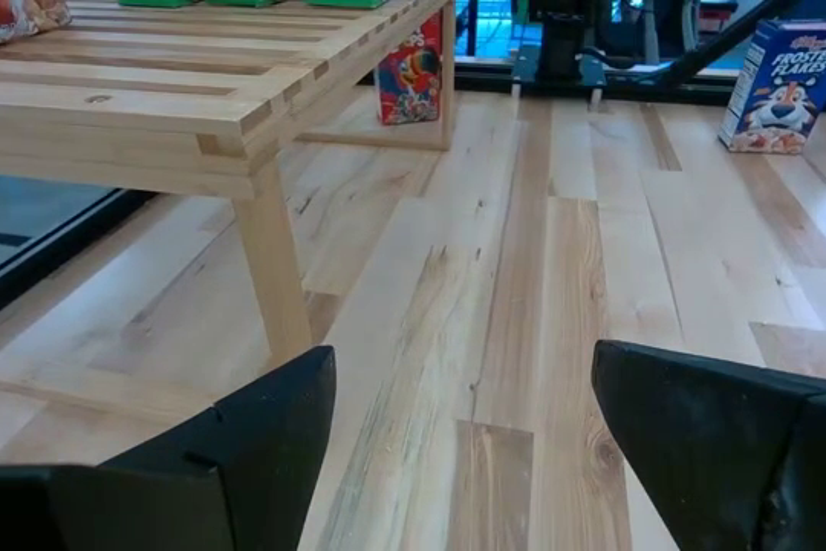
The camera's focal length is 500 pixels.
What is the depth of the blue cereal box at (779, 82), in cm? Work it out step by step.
True size: about 8.6 cm
Opposite edges: (744, 69), (825, 101)
Apparent size = sqrt((825 - 744)^2 + (101 - 69)^2) = 87 px
Distance from the camera = focal length * true size / apparent size = 500 * 8.6 / 87 = 49.4 cm
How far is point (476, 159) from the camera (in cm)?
53.2
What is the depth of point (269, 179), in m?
0.17
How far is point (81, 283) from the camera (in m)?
0.37
